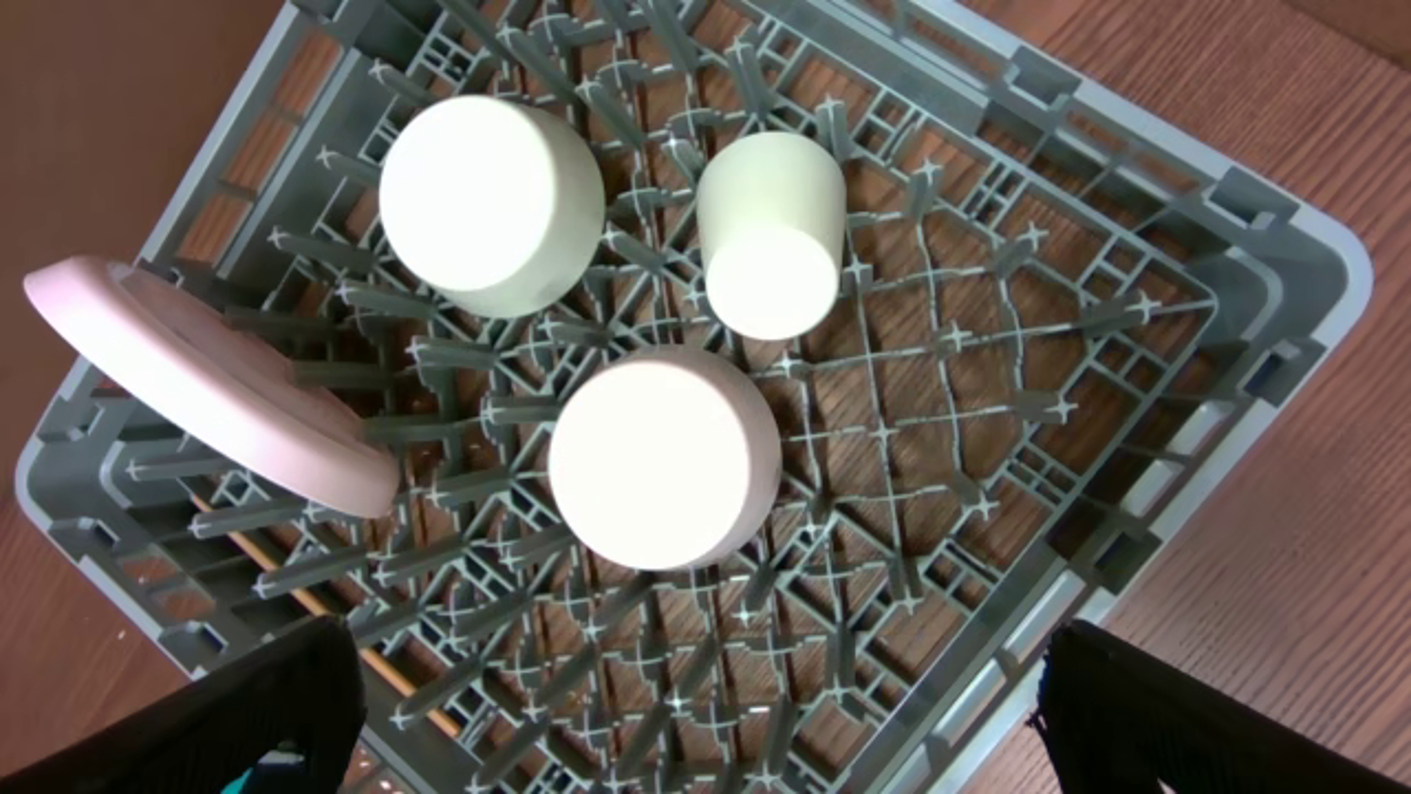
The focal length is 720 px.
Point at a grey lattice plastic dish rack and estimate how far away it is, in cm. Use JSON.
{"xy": [816, 691], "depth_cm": 39.9}
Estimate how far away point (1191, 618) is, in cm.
37.1
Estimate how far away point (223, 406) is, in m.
0.277
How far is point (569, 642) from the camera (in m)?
0.433
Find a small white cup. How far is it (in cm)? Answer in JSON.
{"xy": [772, 195], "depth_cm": 31.3}
